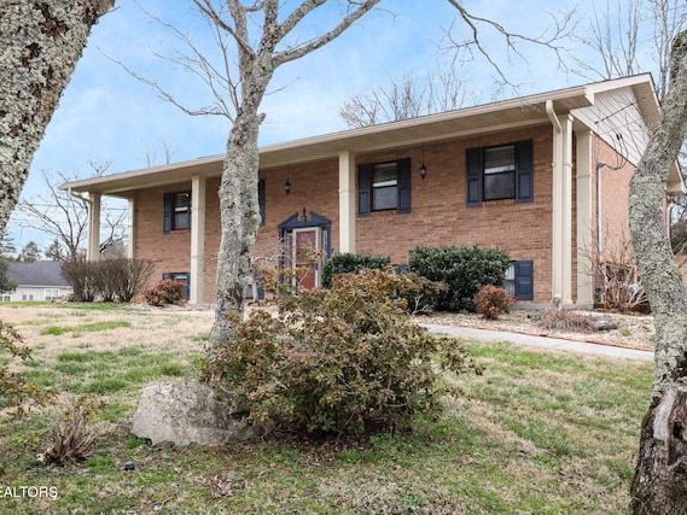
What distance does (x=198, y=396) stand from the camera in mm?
3417

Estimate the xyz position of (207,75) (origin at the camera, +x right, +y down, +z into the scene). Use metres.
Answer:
(-1.81, -2.41, 7.29)

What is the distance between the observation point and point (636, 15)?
54.5 ft

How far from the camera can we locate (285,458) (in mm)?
3124

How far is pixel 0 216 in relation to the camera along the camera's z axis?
1750mm

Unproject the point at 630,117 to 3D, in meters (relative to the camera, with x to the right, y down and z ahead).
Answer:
(6.80, -3.31, 13.17)

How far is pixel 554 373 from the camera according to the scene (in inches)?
212

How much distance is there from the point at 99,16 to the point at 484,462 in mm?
2960

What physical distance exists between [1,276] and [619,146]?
28.9 meters

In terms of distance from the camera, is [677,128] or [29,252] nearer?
[677,128]

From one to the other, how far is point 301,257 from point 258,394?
33.2 ft

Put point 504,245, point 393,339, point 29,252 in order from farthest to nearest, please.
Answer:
point 29,252 → point 504,245 → point 393,339

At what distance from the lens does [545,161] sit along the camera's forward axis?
418 inches

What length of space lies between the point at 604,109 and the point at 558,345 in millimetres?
6881

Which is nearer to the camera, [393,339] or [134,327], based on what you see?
[393,339]

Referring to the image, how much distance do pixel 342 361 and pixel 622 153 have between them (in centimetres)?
1218

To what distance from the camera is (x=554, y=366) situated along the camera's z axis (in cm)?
568

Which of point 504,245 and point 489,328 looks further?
point 504,245

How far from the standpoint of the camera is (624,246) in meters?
10.2

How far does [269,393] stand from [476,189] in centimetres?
906

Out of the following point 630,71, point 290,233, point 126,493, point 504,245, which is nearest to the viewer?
point 126,493

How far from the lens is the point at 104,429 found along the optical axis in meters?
3.42

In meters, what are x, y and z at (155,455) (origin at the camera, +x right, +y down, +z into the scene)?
(-1.05, 1.10, 3.06)
